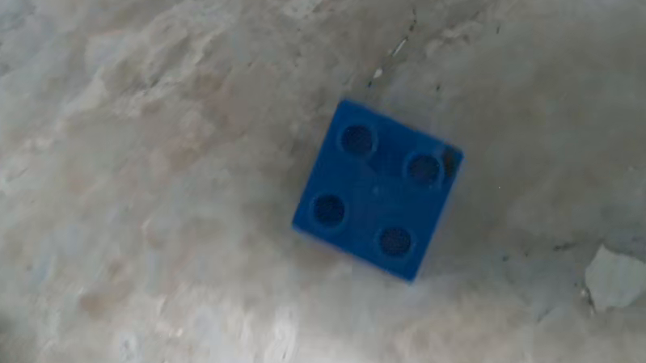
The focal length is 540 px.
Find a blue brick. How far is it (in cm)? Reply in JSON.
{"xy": [382, 176], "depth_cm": 13.0}
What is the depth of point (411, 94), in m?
0.149
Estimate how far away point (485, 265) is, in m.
0.146
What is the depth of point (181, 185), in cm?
15.2
